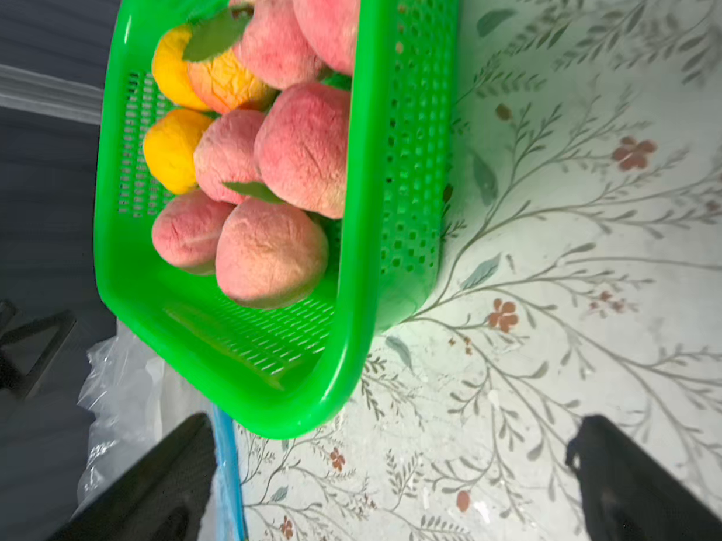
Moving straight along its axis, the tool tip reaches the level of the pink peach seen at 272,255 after 12 cm.
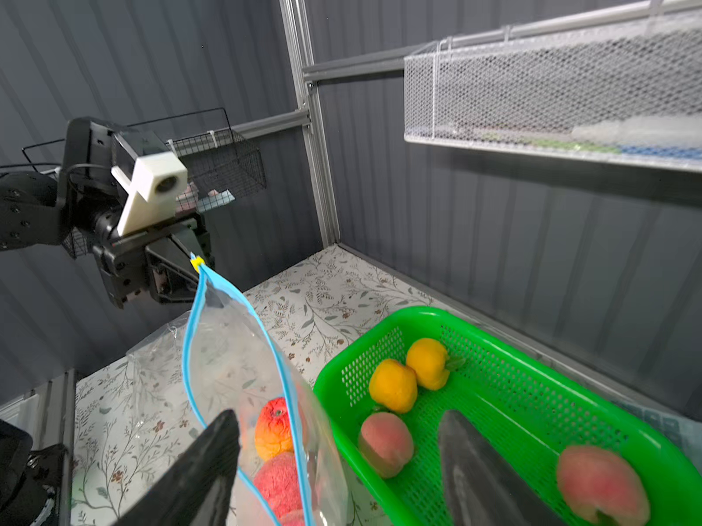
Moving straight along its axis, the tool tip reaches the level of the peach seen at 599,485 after 12 cm.
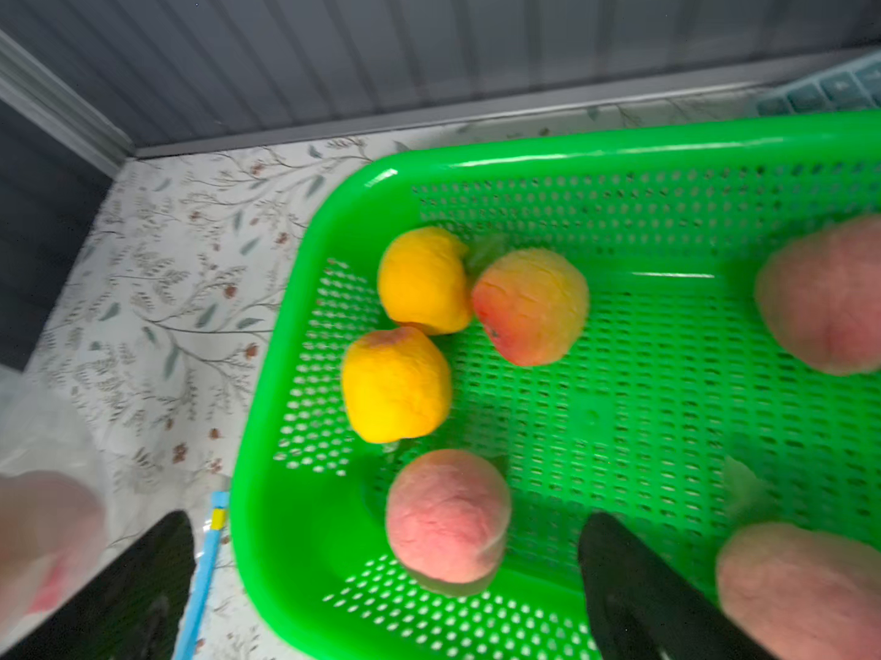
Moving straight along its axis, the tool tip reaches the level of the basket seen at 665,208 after 18 cm.
